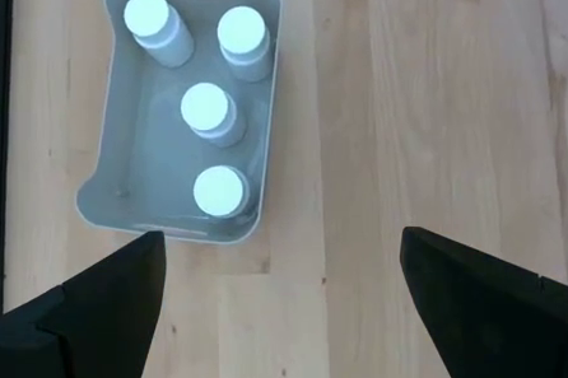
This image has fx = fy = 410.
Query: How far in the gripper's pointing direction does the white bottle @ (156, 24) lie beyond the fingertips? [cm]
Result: 23.5
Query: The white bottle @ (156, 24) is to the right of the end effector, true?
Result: no
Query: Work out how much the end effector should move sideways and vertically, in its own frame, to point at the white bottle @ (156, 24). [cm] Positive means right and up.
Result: [-7.7, 5.2]
